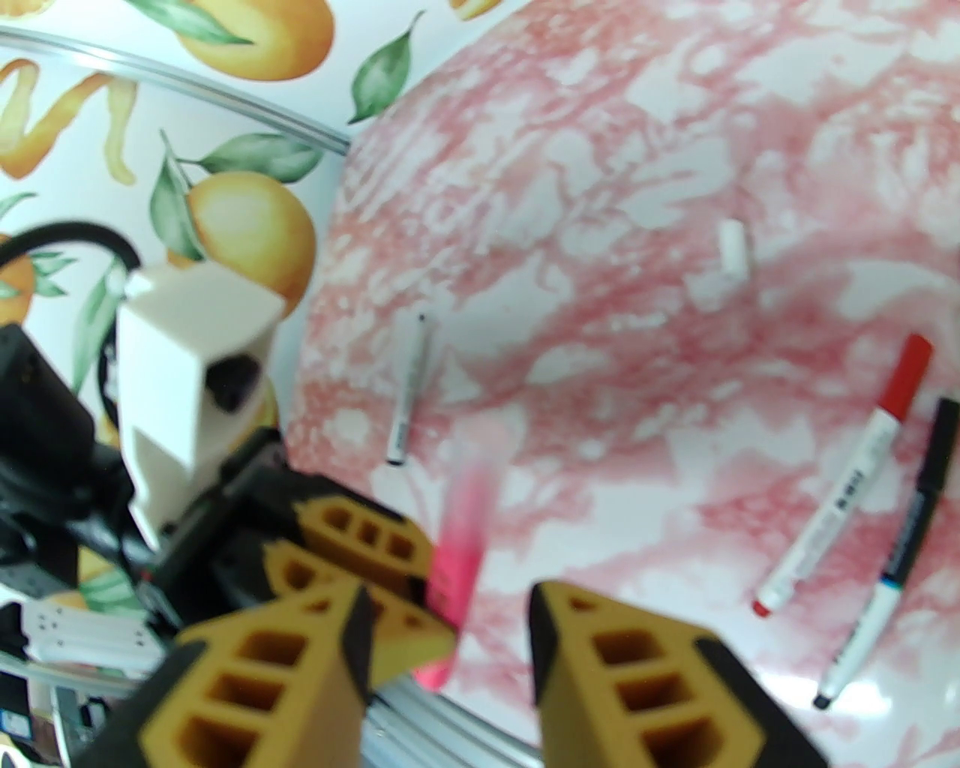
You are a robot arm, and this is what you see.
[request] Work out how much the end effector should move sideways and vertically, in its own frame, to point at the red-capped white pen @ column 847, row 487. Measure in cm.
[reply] It's 16.4 centimeters to the right and 3.2 centimeters down.
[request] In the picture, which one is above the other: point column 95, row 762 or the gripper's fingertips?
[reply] In the picture, the gripper's fingertips are above point column 95, row 762.
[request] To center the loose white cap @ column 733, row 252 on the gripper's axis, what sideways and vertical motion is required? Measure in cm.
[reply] Aligning the claw with the loose white cap @ column 733, row 252 in the gripper frame takes 14.5 centimeters to the right and 3.2 centimeters up.
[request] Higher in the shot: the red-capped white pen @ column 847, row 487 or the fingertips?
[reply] The red-capped white pen @ column 847, row 487 is higher in the shot.
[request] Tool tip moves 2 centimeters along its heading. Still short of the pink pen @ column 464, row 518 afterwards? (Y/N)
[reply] Y
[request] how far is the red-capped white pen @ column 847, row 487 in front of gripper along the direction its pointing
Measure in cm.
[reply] It's 5.2 centimeters.
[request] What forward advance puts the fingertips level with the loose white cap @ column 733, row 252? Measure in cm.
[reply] 16.8 centimeters in the pointing direction.
